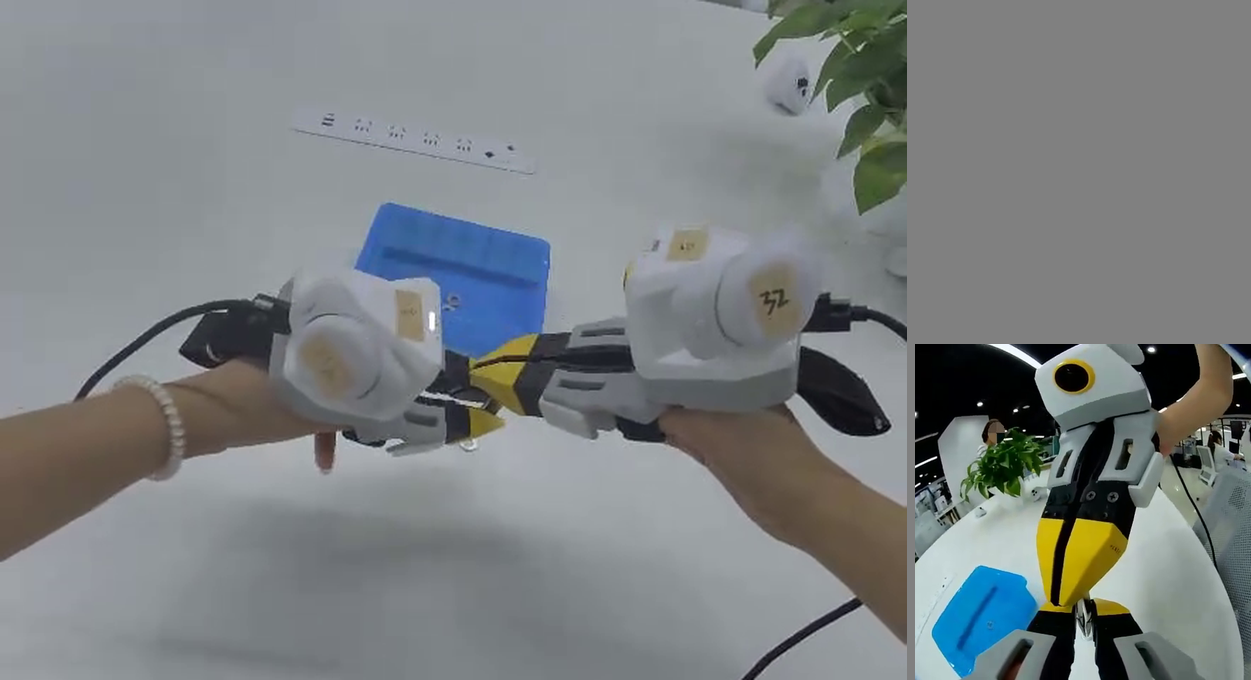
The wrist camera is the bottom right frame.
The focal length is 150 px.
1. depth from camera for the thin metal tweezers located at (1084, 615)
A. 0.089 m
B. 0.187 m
A.
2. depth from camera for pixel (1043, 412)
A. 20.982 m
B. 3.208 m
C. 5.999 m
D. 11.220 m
B.
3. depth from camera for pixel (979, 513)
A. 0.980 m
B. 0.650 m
B.
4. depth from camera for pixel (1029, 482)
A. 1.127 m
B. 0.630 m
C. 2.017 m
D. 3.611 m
A.
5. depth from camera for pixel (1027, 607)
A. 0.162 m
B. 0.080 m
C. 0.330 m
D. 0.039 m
A.
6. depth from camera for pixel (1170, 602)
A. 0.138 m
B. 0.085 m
A.
